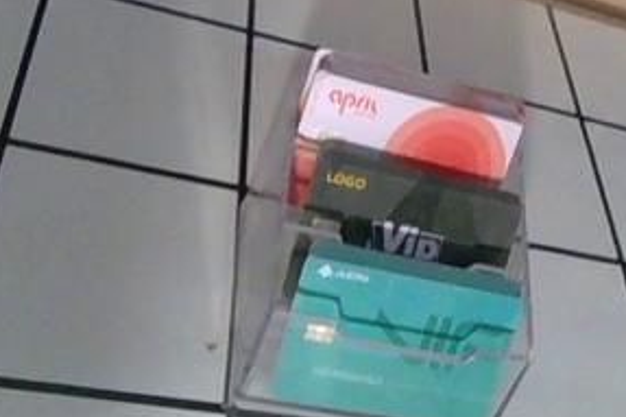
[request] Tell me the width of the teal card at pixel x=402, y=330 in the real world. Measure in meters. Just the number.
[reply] 0.059
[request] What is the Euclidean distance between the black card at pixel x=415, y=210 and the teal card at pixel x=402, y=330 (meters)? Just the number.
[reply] 0.047
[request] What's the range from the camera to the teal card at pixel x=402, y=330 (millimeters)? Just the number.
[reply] 311
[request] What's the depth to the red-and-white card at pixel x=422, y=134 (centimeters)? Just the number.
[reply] 34.0
